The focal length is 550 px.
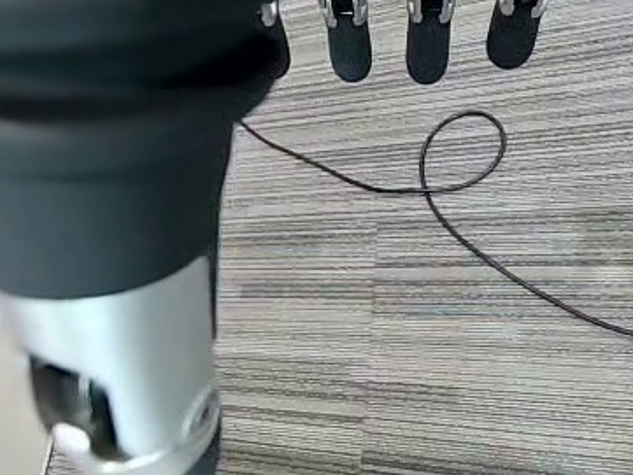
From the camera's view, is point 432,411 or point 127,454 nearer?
point 127,454

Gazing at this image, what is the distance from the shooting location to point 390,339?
65.2 cm

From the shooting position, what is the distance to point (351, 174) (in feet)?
2.395

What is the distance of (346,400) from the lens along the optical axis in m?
0.658

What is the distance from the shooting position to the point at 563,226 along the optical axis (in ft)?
1.944

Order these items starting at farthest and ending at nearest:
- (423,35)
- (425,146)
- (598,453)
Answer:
1. (425,146)
2. (598,453)
3. (423,35)

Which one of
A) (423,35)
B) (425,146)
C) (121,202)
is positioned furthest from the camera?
(425,146)

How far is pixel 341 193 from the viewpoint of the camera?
730 millimetres

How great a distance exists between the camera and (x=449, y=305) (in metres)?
0.630

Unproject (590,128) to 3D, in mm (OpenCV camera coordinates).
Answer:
(316, -125, 602)

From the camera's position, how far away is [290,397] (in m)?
0.690

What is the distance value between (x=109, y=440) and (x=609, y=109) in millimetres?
660

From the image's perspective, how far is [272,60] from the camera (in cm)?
6.4

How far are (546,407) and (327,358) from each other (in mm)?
254

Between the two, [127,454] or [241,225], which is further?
[241,225]

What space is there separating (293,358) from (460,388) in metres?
0.209

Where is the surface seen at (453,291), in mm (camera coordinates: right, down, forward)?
(159, 63, 631)

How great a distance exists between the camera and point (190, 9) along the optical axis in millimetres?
52

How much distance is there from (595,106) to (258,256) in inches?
18.29

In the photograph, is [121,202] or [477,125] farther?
[477,125]

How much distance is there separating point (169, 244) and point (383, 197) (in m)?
0.646

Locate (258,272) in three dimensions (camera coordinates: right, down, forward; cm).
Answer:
(-7.5, 4.6, 75.5)

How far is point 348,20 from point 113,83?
123mm
